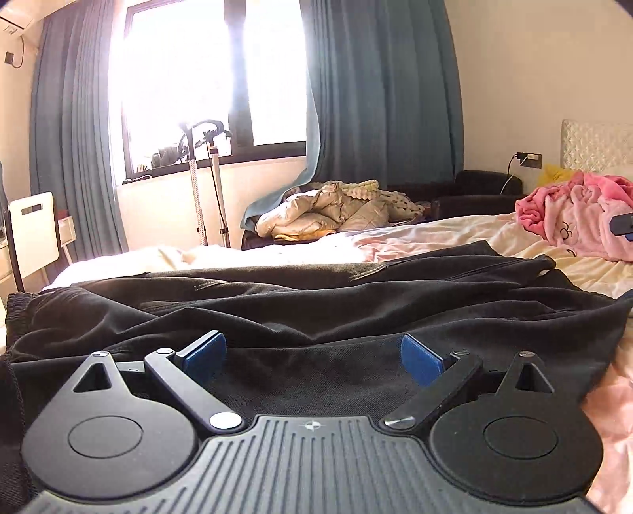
how far away is the surface at x=526, y=98 from the surface at x=93, y=97
Answer in m.
2.60
Give a pixel on a slim metal stand, and its distance along the optical axis in m. If it isn't there, say skip.
x=219, y=187, 1.37 m
